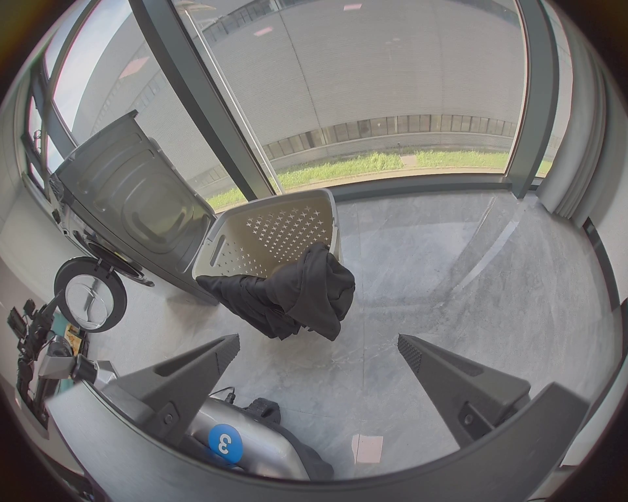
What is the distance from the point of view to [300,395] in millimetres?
452

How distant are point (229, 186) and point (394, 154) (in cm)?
92.5

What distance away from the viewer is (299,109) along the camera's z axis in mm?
570

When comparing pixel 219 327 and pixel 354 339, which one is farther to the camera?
pixel 219 327

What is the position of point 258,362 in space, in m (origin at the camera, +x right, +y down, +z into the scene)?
(-0.210, 0.420, 0.552)

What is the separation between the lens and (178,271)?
54.8 cm

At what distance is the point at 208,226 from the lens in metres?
0.71

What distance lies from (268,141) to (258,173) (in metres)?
0.17

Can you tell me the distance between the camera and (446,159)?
2.119 ft

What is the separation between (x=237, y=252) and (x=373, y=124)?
2.411 ft

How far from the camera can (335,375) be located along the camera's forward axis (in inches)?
18.32

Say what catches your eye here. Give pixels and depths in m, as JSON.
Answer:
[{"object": "clothes", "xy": [295, 297], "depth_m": 0.283}]

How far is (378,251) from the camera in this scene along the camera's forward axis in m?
0.67

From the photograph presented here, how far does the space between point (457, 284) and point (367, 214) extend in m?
0.50

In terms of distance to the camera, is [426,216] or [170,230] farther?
[426,216]

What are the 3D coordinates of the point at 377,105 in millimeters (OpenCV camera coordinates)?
(246, -569, 513)

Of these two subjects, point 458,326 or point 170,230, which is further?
point 170,230

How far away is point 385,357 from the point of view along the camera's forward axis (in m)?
0.45
